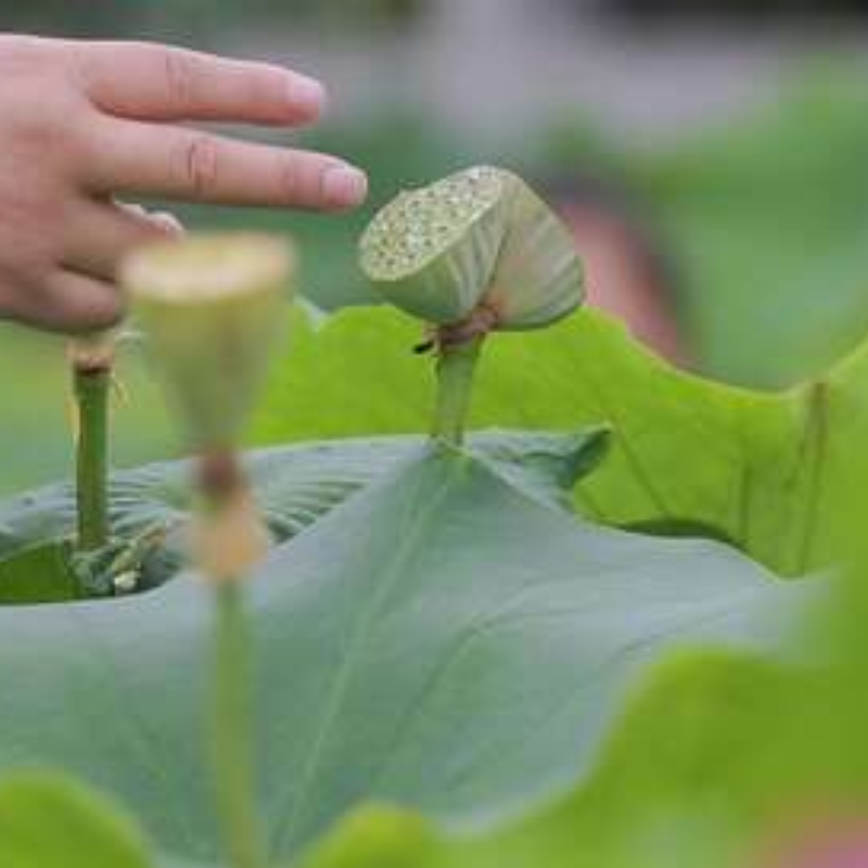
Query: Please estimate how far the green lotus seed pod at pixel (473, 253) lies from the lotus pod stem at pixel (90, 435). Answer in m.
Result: 0.18m
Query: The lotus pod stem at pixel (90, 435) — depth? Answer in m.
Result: 1.83m
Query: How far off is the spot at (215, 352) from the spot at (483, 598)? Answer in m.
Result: 0.43m
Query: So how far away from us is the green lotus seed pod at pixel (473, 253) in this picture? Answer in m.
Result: 1.73m
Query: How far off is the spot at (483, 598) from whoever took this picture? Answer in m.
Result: 1.67m
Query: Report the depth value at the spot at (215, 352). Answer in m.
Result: 1.24m
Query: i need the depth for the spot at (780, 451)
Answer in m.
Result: 2.00m
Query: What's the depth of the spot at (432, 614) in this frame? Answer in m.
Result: 1.67m
